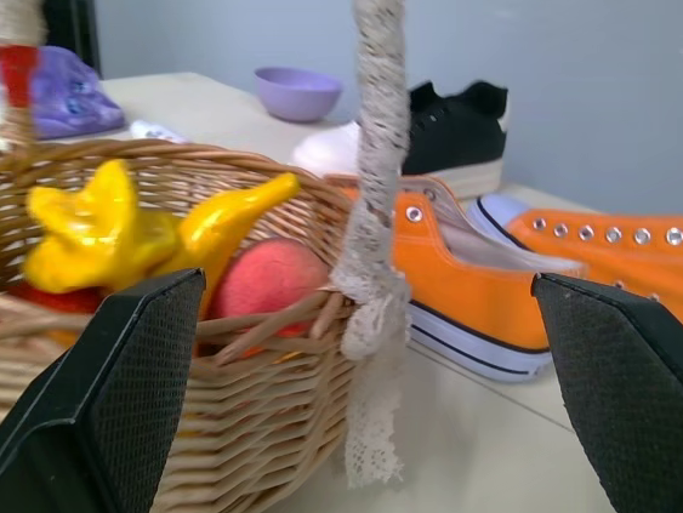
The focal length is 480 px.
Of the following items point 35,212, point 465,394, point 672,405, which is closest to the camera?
point 672,405

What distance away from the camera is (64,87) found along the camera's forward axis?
1.730 feet

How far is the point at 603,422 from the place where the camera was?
0.077 meters

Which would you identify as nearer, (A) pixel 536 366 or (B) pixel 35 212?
(B) pixel 35 212

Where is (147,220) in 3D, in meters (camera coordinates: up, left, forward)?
(0.016, 0.085, 0.206)

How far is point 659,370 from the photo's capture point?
0.065 meters

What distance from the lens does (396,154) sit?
137mm

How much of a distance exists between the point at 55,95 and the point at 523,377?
0.544 m

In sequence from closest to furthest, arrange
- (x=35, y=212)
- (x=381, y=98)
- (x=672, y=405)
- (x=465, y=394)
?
(x=672, y=405)
(x=381, y=98)
(x=35, y=212)
(x=465, y=394)

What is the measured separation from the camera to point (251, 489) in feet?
0.534

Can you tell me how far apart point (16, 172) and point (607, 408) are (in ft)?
0.874

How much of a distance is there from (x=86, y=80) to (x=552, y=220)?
1.756 feet

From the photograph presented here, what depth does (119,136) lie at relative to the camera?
564 mm

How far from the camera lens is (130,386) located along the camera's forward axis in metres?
0.065

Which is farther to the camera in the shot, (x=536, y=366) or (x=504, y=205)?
(x=504, y=205)

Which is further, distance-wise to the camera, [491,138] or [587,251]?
[491,138]

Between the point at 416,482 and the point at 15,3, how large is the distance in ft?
0.895

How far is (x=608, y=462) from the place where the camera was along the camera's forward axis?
7.6cm

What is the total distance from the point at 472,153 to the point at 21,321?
0.476 metres

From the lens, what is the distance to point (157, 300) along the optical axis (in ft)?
0.250

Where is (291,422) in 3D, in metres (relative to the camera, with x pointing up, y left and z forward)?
(-0.057, 0.017, 0.163)

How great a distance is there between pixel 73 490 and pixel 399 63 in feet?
0.399

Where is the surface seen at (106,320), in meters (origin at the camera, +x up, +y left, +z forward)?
(-0.010, 0.035, 0.069)
